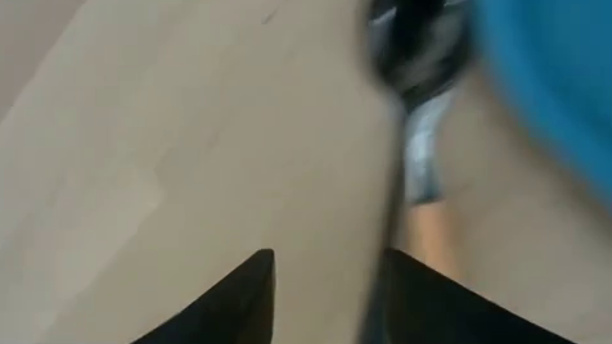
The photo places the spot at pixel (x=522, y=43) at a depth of 15 centimetres.
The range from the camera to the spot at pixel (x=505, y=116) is 15 centimetres.
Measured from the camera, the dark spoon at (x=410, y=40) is 16 centimetres away.
